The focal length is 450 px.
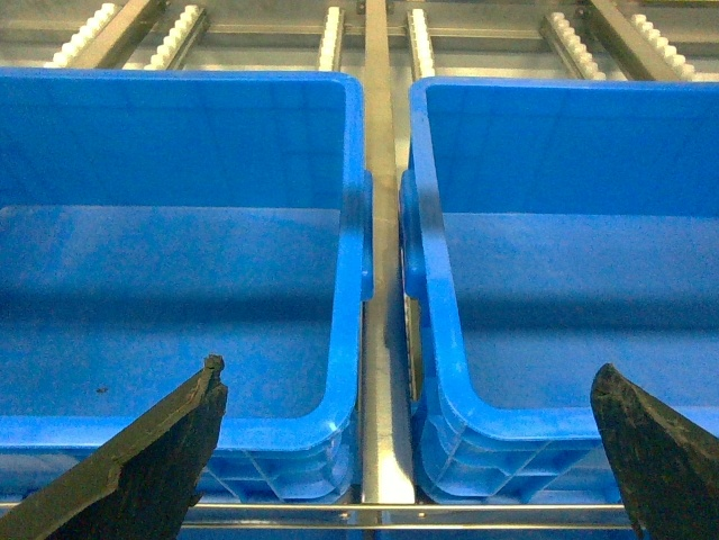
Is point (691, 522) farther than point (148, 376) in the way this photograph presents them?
No

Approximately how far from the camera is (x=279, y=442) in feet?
0.662

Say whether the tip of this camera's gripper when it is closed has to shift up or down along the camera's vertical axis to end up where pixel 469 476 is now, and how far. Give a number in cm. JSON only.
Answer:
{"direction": "down", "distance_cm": 10.0}

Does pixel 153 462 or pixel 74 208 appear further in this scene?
pixel 74 208

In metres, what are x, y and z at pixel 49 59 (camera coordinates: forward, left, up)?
(0.952, 0.681, 0.481)

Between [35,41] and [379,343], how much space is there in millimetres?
1050

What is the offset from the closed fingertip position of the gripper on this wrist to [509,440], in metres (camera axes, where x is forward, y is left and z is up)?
(0.103, -0.055, -0.048)

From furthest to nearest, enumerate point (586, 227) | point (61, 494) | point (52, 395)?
1. point (586, 227)
2. point (52, 395)
3. point (61, 494)

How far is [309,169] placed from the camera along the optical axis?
462 millimetres

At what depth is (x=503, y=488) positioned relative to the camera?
0.989ft

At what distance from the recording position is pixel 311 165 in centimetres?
45.8

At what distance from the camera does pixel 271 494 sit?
0.306 metres

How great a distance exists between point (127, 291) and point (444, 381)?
0.360m

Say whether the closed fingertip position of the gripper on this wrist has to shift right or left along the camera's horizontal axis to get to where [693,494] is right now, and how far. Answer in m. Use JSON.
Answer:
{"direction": "right", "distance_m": 0.044}

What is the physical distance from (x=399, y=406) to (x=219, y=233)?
272 mm

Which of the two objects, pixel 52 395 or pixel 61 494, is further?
pixel 52 395

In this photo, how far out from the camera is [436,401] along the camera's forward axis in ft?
0.931

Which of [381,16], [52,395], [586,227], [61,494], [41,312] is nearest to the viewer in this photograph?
[61,494]

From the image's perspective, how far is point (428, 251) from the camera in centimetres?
27.6

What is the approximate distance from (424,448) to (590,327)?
0.221m

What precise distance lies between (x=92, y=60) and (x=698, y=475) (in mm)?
918

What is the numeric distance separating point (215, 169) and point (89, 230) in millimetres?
161

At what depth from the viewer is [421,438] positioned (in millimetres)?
321

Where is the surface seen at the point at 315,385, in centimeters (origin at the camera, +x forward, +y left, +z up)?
(38.7, 4.6, -8.8)

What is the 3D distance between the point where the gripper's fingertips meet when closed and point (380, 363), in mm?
294

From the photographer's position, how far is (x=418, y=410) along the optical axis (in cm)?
34.5

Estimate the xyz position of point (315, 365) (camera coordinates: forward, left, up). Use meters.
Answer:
(0.400, 0.048, -0.072)
